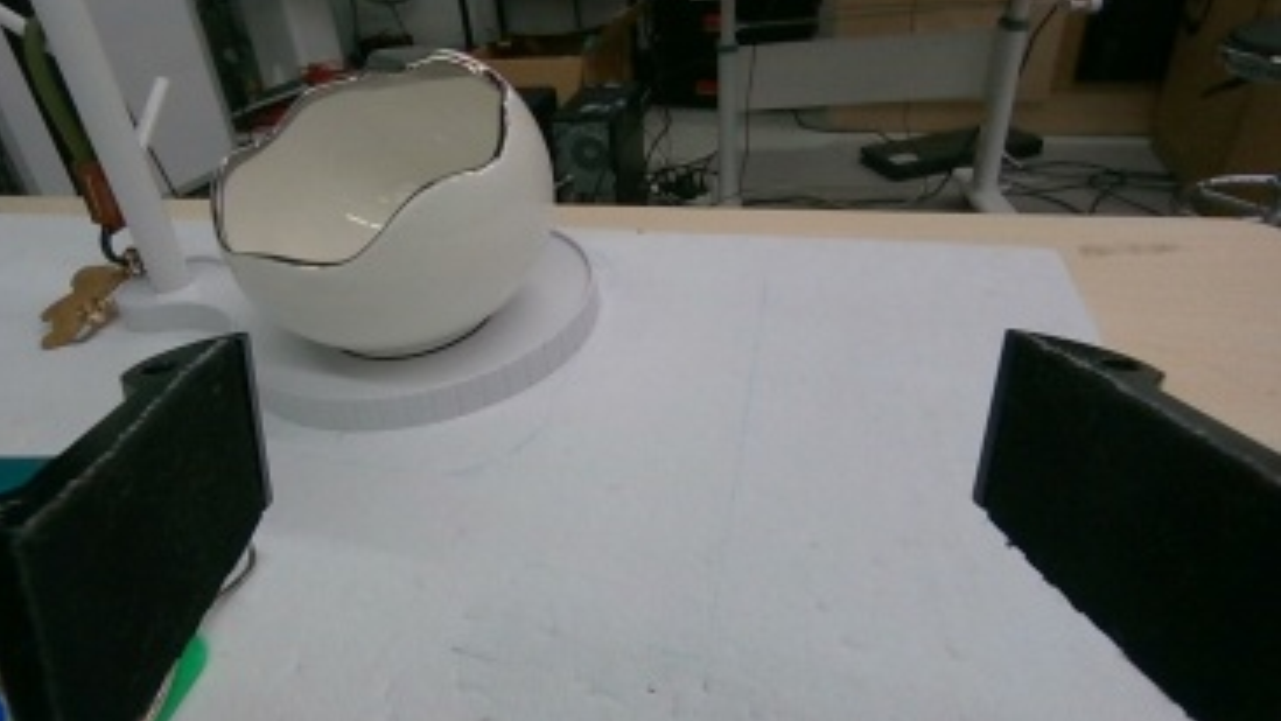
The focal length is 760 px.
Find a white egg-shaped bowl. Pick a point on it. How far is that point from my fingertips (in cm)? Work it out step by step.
Where the fingertips would meet: at (599, 376), depth ≈ 11.2 cm
White egg-shaped bowl: at (386, 288), depth ≈ 26.3 cm
Ahead = object depth − fingertip depth = 26.3 − 11.2 = 15.1 cm
Right of the fingertips ≈ -6.1 cm
Down from the fingertips ≈ -2.1 cm
Straight-line distance = √(ahead² + right² + down²) = √(15.1² + (-6.1)² + (-2.1)²) = 16.4 cm
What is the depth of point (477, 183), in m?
0.26
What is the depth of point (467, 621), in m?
0.21
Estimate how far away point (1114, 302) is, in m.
0.32
